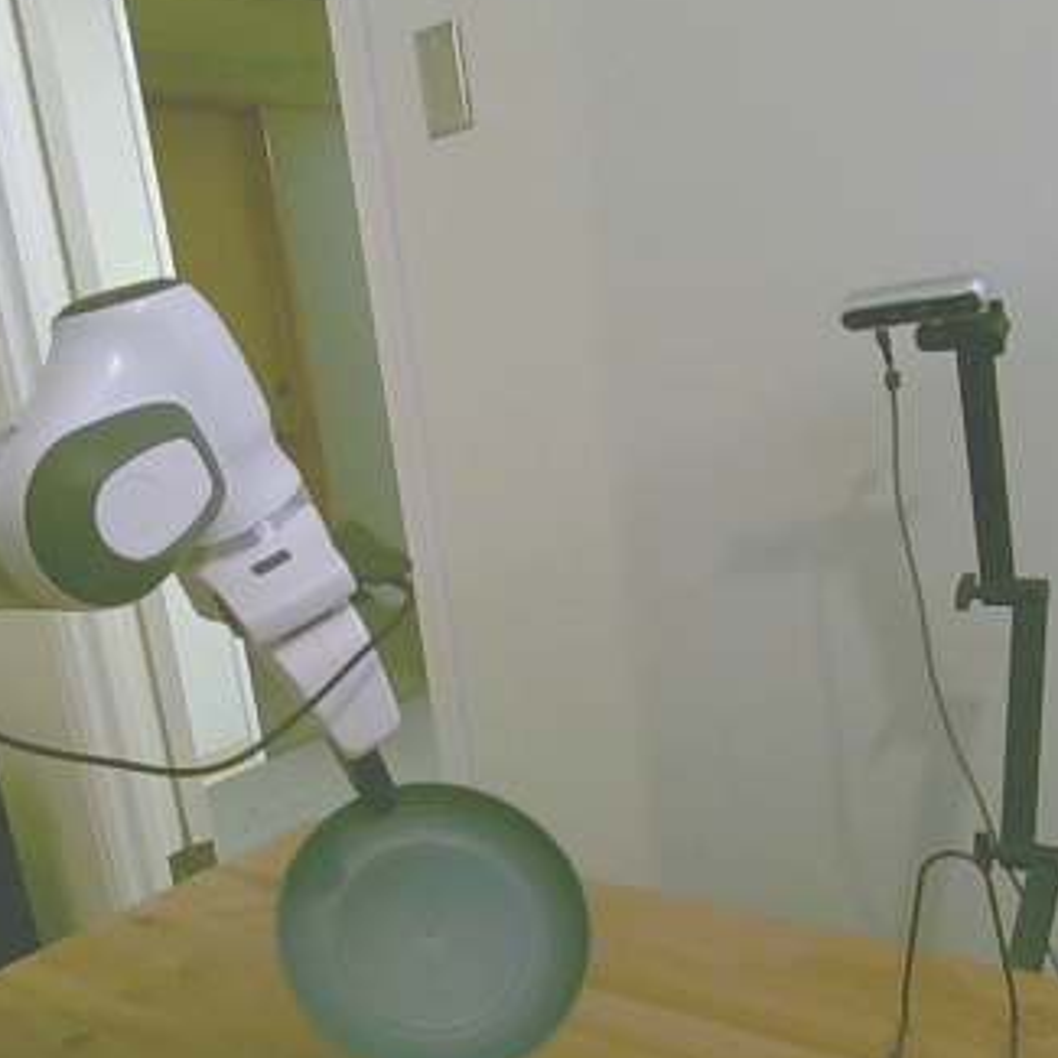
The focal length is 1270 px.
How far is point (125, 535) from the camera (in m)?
0.591
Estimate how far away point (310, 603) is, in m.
0.654
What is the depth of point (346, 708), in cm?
67.2
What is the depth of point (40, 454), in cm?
57.7
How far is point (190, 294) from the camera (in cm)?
63.8
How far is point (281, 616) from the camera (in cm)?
65.0
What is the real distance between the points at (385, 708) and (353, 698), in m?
0.020
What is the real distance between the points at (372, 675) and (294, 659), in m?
0.043
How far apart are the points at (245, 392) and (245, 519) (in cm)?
6.6
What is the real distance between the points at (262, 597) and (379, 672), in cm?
7.3
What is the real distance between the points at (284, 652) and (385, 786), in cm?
17.3
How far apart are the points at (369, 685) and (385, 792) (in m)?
0.153
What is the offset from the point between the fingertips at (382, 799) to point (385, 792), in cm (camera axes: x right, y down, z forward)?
0.3, -0.5, -1.1
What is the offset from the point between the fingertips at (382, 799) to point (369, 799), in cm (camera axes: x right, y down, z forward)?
-0.7, -0.1, -1.5
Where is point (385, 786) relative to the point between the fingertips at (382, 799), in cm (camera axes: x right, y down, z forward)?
0.3, -1.0, -1.4
